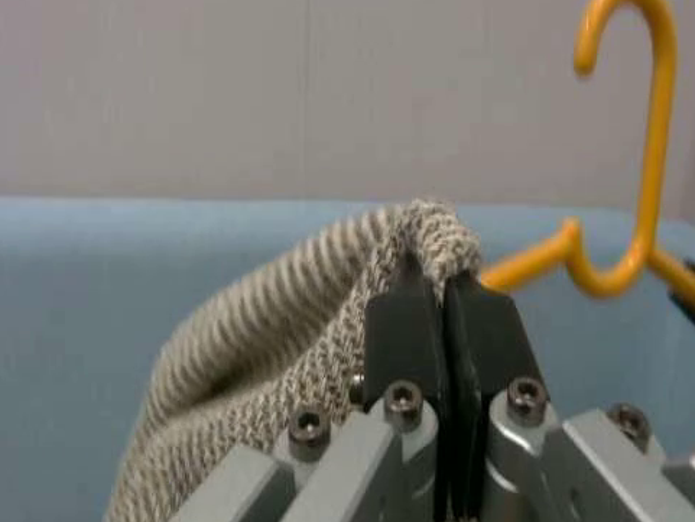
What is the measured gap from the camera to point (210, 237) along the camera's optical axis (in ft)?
2.002

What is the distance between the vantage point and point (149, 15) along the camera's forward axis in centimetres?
67.0

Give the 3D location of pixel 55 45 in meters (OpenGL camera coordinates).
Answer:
(-0.388, 0.215, -0.662)

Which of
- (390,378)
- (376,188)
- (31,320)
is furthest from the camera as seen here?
(376,188)

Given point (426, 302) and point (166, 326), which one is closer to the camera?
point (426, 302)

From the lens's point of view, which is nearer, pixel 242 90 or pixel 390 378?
pixel 390 378

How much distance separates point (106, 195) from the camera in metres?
0.704

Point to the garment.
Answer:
(260, 372)

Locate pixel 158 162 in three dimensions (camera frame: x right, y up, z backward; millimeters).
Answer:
(-274, 106, -708)

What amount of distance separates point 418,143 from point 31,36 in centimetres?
54.6

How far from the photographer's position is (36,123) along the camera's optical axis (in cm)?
67.7

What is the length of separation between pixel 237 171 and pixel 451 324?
0.647 m

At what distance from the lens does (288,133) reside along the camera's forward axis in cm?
72.5

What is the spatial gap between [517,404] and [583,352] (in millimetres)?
699

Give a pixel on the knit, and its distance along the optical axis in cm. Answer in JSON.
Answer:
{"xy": [425, 236], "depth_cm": 14.2}

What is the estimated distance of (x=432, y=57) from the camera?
73.1cm

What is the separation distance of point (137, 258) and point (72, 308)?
89mm

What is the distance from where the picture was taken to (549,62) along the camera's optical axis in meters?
0.757

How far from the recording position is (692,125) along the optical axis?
81.3cm
